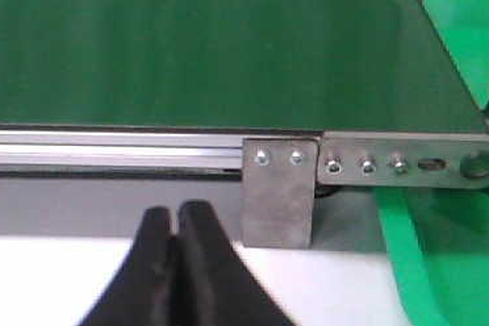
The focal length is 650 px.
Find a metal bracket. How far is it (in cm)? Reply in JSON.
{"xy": [279, 166], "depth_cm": 29.8}
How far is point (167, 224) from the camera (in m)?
0.104
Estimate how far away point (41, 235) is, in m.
0.341
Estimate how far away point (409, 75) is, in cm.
32.8
